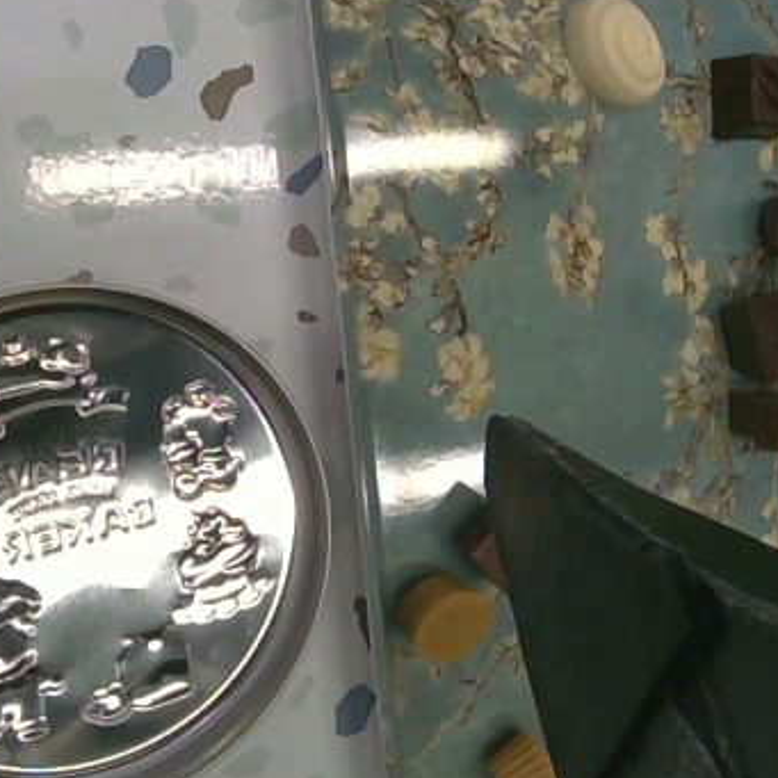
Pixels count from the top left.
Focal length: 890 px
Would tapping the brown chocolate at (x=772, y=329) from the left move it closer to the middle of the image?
no
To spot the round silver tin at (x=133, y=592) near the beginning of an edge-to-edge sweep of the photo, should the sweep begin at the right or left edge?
left
